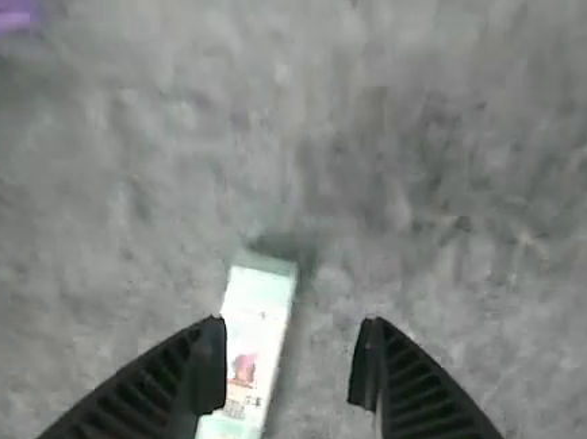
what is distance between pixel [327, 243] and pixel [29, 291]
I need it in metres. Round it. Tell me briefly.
Straight line: 0.08m.
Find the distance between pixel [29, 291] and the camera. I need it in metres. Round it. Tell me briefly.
I'd say 0.17m.
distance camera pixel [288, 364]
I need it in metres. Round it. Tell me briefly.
Maybe 0.17m.
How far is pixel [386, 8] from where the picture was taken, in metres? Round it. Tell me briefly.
I'd estimate 0.15m.
